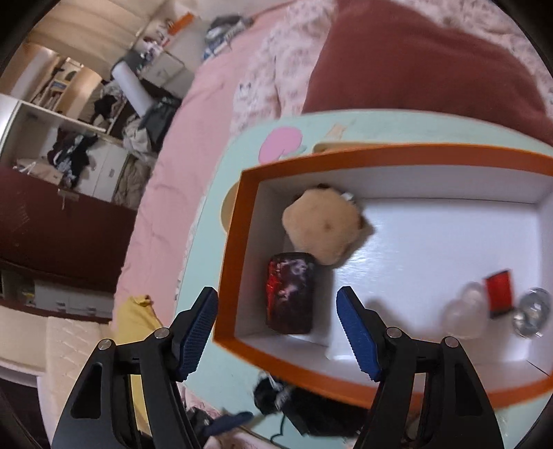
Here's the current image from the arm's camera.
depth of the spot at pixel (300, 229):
14.4 cm
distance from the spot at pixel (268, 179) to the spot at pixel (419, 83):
16.3 cm
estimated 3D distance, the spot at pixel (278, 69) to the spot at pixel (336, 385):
56.0 cm
